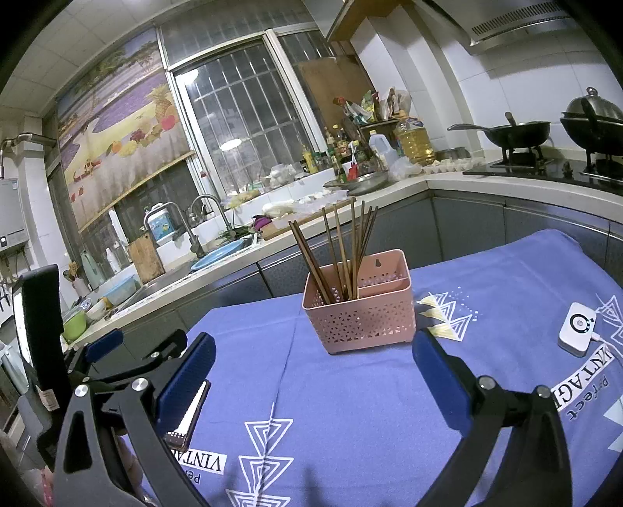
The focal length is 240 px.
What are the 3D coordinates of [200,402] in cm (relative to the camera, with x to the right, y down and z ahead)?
(-21.0, 25.0, 35.7)

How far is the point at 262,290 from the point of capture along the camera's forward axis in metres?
0.85

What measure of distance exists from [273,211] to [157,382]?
1163 mm

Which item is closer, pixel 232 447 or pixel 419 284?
pixel 232 447

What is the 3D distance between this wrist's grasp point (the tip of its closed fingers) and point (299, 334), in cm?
35.4

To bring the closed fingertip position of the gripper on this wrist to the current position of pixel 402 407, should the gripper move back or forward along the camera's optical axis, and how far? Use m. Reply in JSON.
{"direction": "forward", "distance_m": 0.120}

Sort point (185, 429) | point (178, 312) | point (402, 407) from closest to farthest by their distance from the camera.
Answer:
point (402, 407) → point (185, 429) → point (178, 312)

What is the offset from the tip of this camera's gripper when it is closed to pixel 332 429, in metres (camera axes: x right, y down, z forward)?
(0.023, 0.173, 0.129)

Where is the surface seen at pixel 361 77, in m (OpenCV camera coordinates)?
(0.316, -1.265, 1.205)

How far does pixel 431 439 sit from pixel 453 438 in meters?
0.03

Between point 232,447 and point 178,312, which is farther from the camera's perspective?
point 178,312

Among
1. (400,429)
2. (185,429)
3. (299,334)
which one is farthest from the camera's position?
(299,334)

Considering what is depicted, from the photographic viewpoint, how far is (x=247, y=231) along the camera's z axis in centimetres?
115.5

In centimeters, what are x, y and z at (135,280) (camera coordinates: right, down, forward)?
(-109.0, 7.8, 117.0)

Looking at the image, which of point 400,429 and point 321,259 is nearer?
point 400,429

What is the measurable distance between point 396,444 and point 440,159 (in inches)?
48.69

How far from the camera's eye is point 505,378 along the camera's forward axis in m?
0.21

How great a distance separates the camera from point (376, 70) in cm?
104.4

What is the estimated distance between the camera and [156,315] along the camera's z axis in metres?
0.79

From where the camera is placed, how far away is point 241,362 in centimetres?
44.1

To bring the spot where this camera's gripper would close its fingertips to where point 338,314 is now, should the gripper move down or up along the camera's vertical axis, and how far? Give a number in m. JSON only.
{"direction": "down", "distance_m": 0.030}

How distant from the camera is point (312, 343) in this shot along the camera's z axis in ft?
1.40

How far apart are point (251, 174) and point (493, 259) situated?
1398 millimetres

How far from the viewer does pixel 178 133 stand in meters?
1.09

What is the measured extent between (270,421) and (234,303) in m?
0.60

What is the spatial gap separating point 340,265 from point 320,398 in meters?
0.22

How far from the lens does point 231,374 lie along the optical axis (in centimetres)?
41.6
